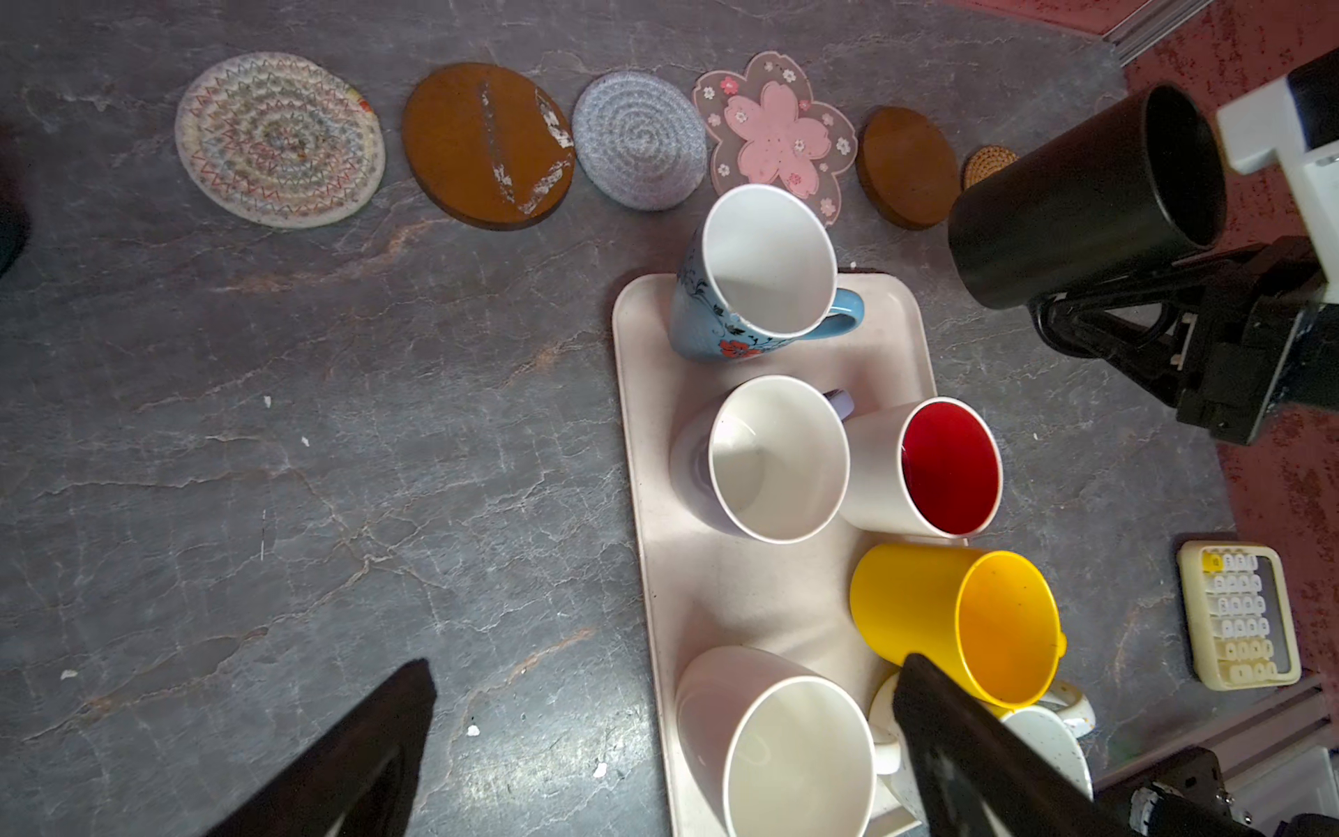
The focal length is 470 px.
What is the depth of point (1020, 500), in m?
0.423
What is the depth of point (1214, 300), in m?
0.221
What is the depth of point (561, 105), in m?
0.349
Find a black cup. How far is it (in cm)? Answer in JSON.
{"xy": [1086, 196], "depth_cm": 24.0}
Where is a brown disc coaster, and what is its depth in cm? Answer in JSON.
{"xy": [905, 166], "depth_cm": 42.7}
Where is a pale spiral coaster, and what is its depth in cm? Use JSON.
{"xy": [280, 138], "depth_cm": 28.5}
